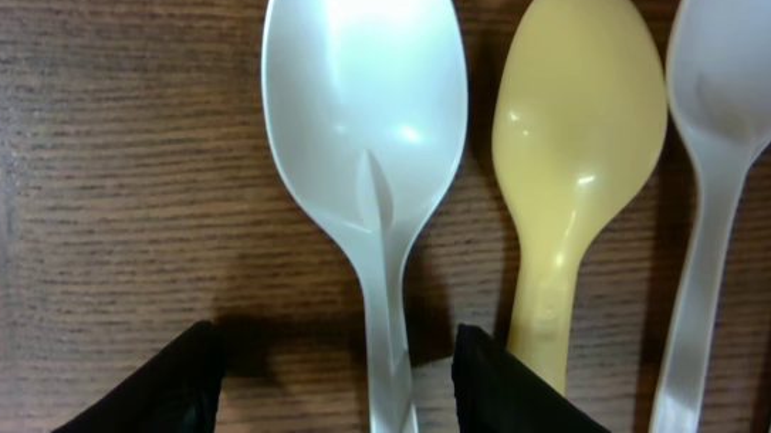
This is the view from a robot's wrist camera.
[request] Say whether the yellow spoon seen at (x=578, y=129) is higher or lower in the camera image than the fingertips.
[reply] In the camera image, the yellow spoon seen at (x=578, y=129) appears higher than the fingertips.
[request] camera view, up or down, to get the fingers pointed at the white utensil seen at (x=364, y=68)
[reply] Up from the camera's view.
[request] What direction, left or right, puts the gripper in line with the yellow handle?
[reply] Right, I think.
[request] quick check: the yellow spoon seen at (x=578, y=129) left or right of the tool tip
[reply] Right, that's it.
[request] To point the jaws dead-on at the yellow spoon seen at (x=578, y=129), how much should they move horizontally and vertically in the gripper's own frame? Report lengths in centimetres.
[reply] It's 4.6 cm right and 4.3 cm up in the gripper's frame.
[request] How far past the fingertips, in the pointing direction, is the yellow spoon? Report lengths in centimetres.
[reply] Approximately 1.1 cm.
